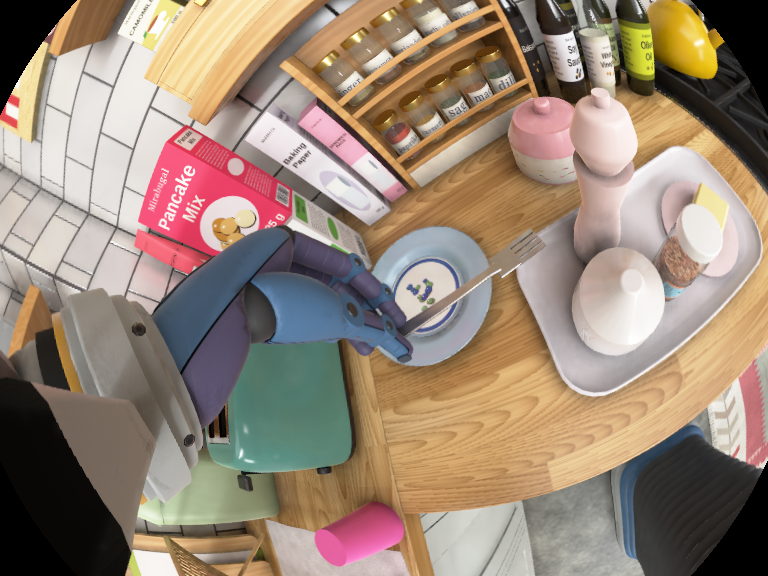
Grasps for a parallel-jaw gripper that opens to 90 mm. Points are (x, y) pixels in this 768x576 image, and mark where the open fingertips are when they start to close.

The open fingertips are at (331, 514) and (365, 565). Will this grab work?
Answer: Yes

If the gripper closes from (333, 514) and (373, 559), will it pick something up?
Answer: Yes

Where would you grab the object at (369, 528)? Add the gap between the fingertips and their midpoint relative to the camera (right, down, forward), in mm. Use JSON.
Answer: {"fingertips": [[333, 513], [368, 563]], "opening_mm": 85, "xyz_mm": [-43, 317, 206]}

